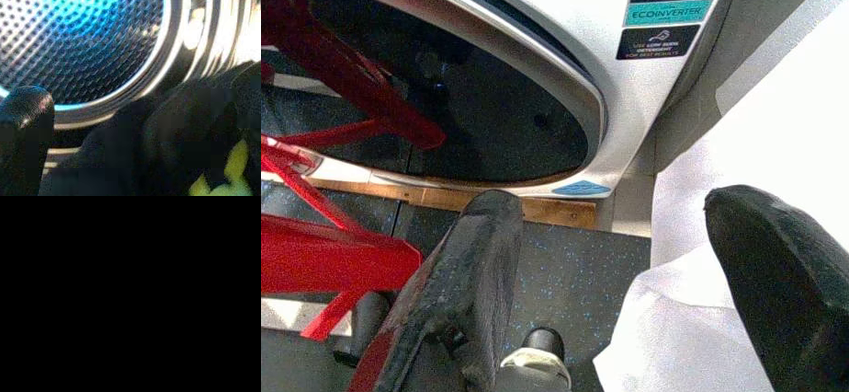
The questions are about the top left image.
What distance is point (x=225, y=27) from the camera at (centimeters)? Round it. Around 49 cm.
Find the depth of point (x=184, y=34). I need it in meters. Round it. The depth is 0.52 m.
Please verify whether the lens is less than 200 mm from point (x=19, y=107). yes
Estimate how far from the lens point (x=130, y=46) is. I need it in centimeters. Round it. 53 cm, roughly.
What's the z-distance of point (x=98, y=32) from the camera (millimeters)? It's roughly 515 mm from the lens.
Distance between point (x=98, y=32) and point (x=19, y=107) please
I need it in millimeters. Looks like 450 mm.
